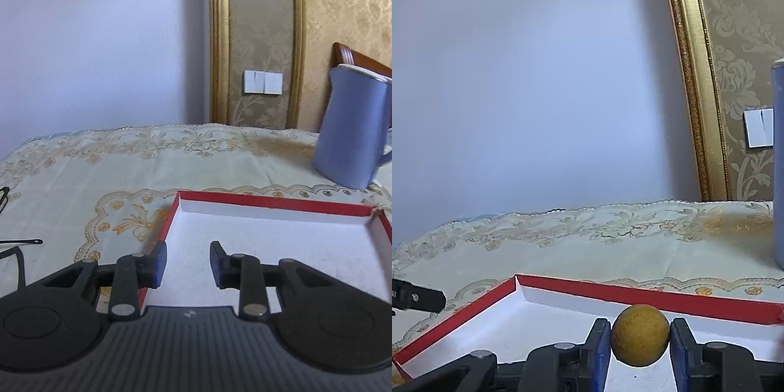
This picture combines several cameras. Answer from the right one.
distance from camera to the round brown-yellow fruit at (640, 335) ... 12.0 centimetres
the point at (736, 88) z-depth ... 82.0 centimetres
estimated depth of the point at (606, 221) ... 67.0 centimetres
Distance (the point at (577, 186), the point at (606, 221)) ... 42.7 centimetres
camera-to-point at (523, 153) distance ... 110.8 centimetres
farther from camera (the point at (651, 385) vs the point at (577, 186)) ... the point at (577, 186)
